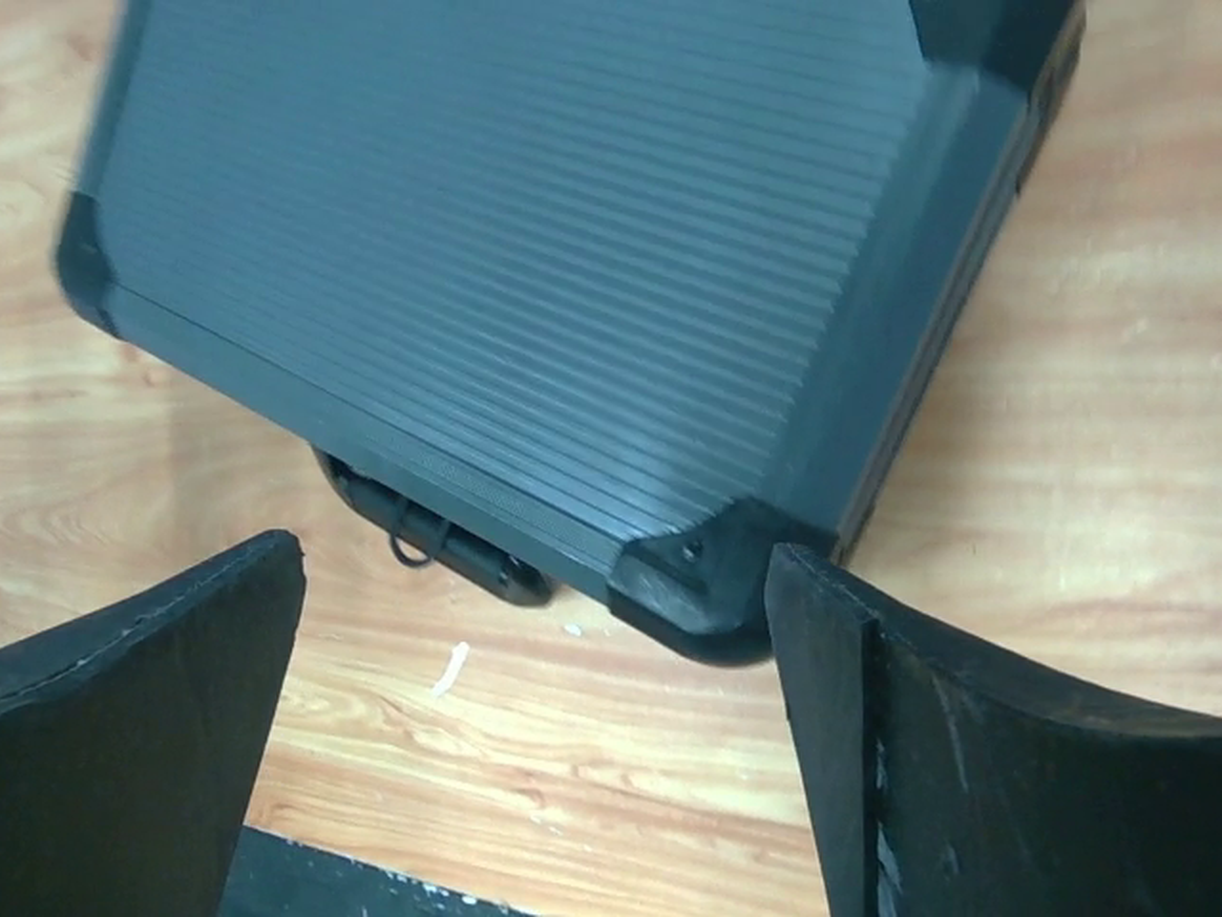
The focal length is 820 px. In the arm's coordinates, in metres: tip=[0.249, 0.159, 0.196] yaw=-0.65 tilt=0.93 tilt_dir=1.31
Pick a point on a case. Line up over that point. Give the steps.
Case: at (556, 243)
Where the gripper would land: (684, 506)
Offset right in the image ~ -0.040 m
Offset up in the image ~ 0.076 m
Image right, in the arm's axes = (cos(yaw), sin(yaw)) = (cos(-0.65), sin(-0.65)) = (0.796, -0.605)
Image up, in the arm's axes = (-sin(yaw), cos(yaw)) = (0.605, 0.796)
Move = offset right * image right + offset up * image up = -0.040 * (0.796, -0.605) + 0.076 * (0.605, 0.796) = (0.014, 0.085) m
Target = tip + move = (0.249, 0.159) + (0.014, 0.085) = (0.263, 0.244) m
Distance to move = sqrt(0.014**2 + 0.085**2) = 0.086 m
Already lined up (within 0.02 m)? 0.086 >= 0.02, so no
